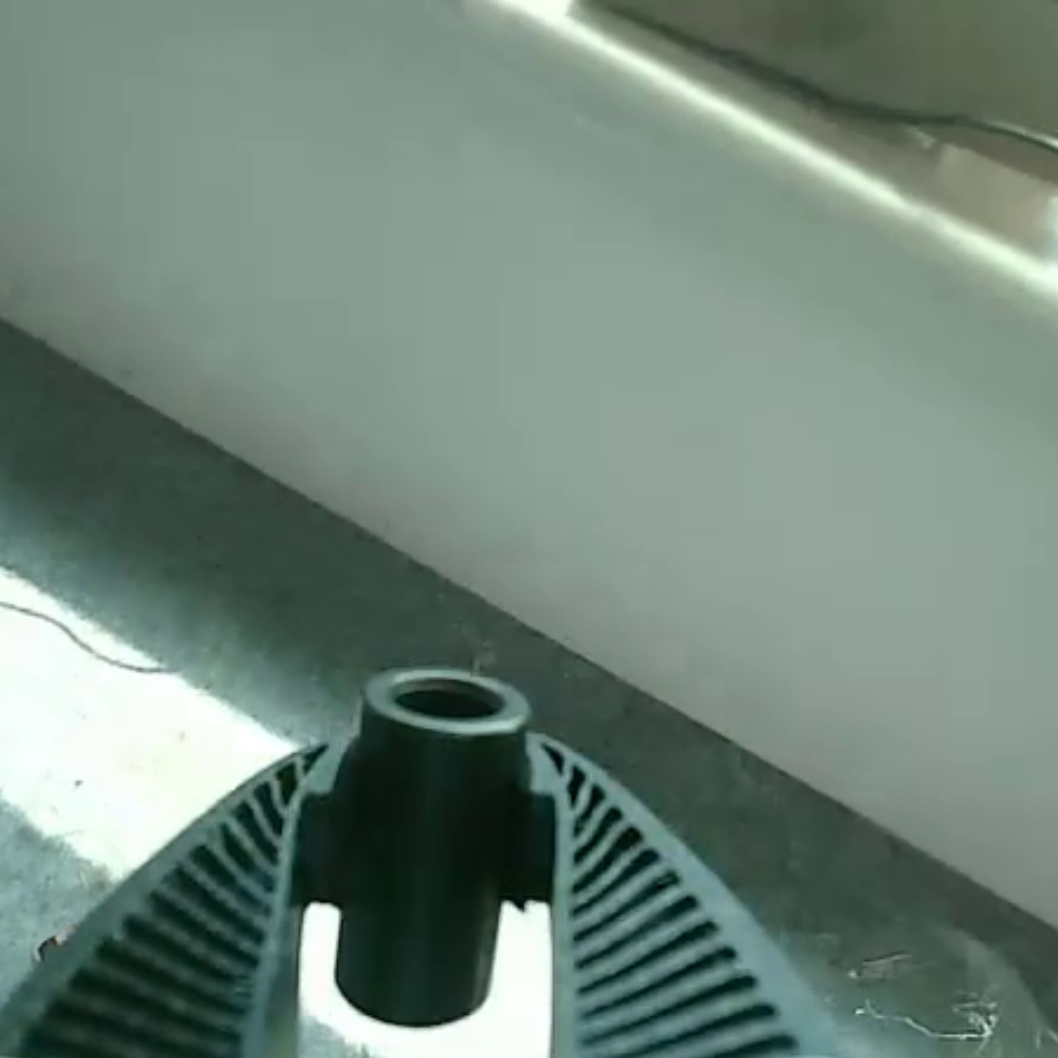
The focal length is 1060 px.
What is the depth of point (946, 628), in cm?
43.4
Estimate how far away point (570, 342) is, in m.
0.43
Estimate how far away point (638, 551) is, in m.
0.48
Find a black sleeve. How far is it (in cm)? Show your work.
Location: (426, 847)
Edges: (423, 668), (423, 1026)
Span in pixels = 1026 - 668 = 358 px
Actual span ≈ 4.1 cm
Depth = focal length · actual span / span in pixels = 1060 · 4.1 / 358 = 12.1 cm
